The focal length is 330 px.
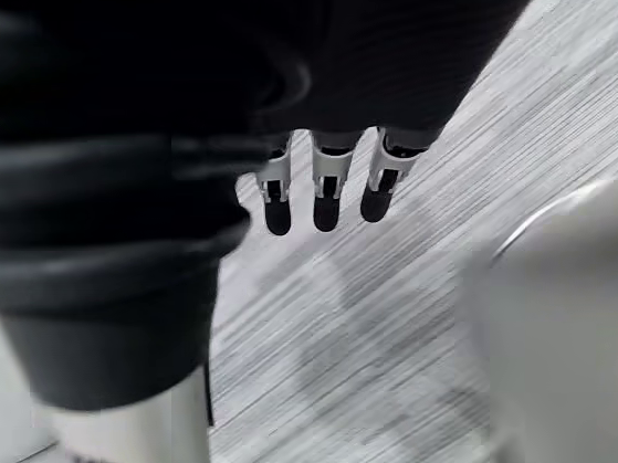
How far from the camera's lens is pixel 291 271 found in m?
0.592

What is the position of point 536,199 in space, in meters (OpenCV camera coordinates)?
(0.322, -0.045, 0.481)

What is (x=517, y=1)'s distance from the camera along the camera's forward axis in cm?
6.4

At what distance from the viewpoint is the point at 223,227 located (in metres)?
0.064

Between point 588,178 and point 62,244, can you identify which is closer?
point 62,244

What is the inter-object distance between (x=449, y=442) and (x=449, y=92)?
1.816ft

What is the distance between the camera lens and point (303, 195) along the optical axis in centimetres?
59.9

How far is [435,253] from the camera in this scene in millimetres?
517

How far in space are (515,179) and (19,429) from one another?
2.560 feet

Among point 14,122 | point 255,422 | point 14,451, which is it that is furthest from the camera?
point 255,422

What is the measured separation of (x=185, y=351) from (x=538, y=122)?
58.1 centimetres

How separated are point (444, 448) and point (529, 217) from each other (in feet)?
1.176

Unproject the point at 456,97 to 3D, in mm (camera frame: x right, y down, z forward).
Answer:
(40, -36, 94)

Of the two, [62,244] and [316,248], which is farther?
[316,248]

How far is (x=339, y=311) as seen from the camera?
55.5 cm

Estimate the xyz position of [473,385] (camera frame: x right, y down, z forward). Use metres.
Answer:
(0.239, 0.224, 0.480)

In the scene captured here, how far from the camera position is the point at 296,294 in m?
0.584

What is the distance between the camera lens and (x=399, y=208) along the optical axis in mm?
542

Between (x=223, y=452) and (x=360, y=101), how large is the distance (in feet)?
2.322

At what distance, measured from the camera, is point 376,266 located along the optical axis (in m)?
0.544

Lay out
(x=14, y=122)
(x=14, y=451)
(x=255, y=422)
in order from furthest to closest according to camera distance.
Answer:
1. (x=255, y=422)
2. (x=14, y=451)
3. (x=14, y=122)

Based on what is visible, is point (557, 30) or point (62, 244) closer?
point (62, 244)

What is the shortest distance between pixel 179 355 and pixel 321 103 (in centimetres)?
6.3
